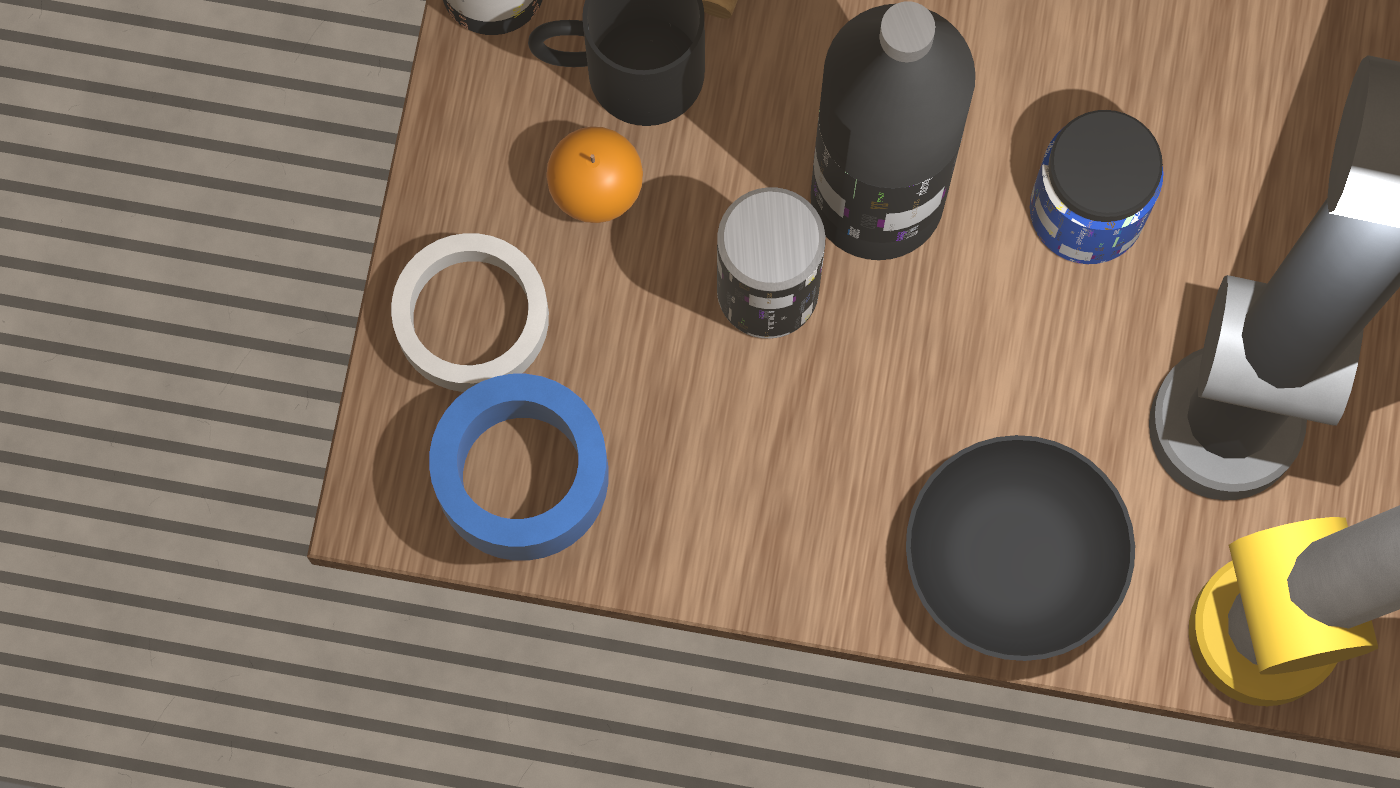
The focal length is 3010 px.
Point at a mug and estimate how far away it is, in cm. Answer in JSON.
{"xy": [635, 47], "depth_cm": 198.9}
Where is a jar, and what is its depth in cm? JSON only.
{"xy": [1096, 187], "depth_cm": 186.2}
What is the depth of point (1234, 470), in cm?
188.9
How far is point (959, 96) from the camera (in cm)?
172.7
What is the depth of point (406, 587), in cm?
254.8
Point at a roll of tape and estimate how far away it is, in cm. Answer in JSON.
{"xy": [450, 256], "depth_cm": 194.0}
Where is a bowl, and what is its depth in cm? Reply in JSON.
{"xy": [1020, 548], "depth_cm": 190.9}
